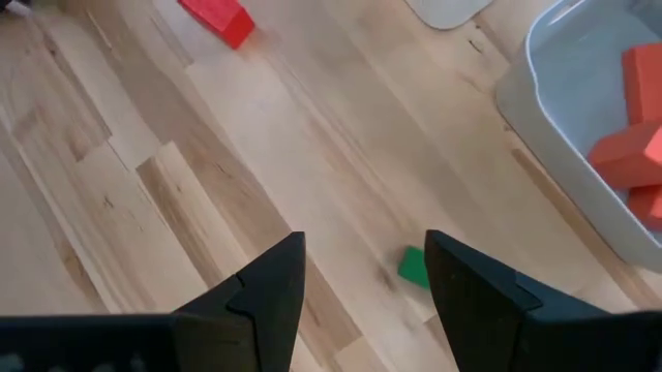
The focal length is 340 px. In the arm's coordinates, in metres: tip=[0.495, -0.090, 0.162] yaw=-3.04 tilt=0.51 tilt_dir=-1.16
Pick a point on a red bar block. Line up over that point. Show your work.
Red bar block: at (626, 154)
Where the gripper would land: (383, 235)
Error right in the image ≈ 0.155 m
Error up in the image ≈ 0.053 m
Image right, in the arm's axes = (cos(yaw), sin(yaw)) = (cos(-3.04), sin(-3.04)) = (-0.995, -0.101)
Image up, in the arm's axes = (-sin(yaw), cos(yaw)) = (0.101, -0.995)
Move = error right × image right + error up × image up = 0.155 × (-0.995, -0.101) + 0.053 × (0.101, -0.995) = (-0.149, -0.068) m
Target = tip + move = (0.495, -0.090) + (-0.149, -0.068) = (0.346, -0.158) m
Distance to move = √((-0.149)² + (-0.068)²) = 0.164 m
Lined up before the move (within 0.02 m)? 0.164 ≥ 0.02, so no
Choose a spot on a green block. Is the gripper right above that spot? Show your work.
Green block: at (412, 270)
Where the gripper would land: (383, 235)
Error right in the image ≈ 0.022 m
Error up in the image ≈ -0.025 m
Image right, in the arm's axes = (cos(yaw), sin(yaw)) = (cos(-3.04), sin(-3.04)) = (-0.995, -0.101)
Image up, in the arm's axes = (-sin(yaw), cos(yaw)) = (0.101, -0.995)
Move = error right × image right + error up × image up = 0.022 × (-0.995, -0.101) + (-0.025) × (0.101, -0.995) = (-0.024, 0.023) m
Target = tip + move = (0.495, -0.090) + (-0.024, 0.023) = (0.471, -0.067) m
Distance to move = √((-0.024)² + 0.023²) = 0.033 m
Lined up (within 0.02 m)? 0.033 ≥ 0.02, so no
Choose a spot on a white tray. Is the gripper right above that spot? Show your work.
White tray: at (560, 88)
Where the gripper would land: (383, 235)
Error right in the image ≈ 0.138 m
Error up in the image ≈ 0.115 m
Image right, in the arm's axes = (cos(yaw), sin(yaw)) = (cos(-3.04), sin(-3.04)) = (-0.995, -0.101)
Image up, in the arm's axes = (-sin(yaw), cos(yaw)) = (0.101, -0.995)
Move = error right × image right + error up × image up = 0.138 × (-0.995, -0.101) + 0.115 × (0.101, -0.995) = (-0.126, -0.128) m
Target = tip + move = (0.495, -0.090) + (-0.126, -0.128) = (0.369, -0.218) m
Distance to move = √((-0.126)² + (-0.128)²) = 0.180 m
Lined up (within 0.02 m)? 0.180 ≥ 0.02, so no
